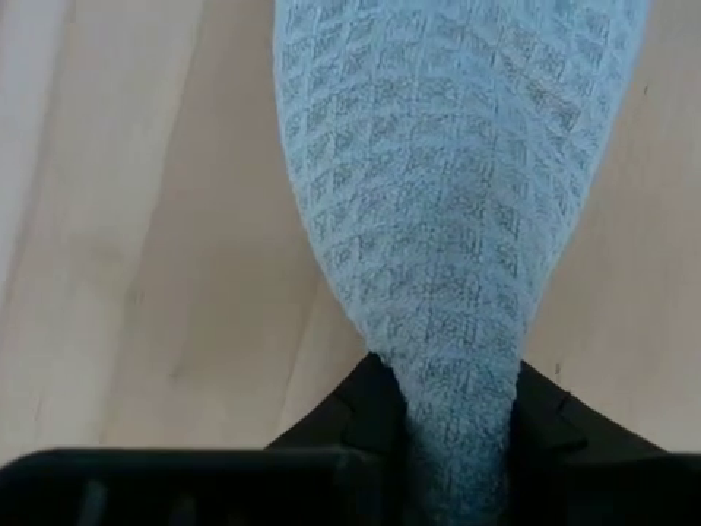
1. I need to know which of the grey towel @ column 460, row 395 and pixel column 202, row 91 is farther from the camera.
Farther: pixel column 202, row 91
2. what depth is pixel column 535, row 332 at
Close to 13.0 centimeters.
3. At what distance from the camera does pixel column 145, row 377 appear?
Somewhere near 13.4 centimeters.
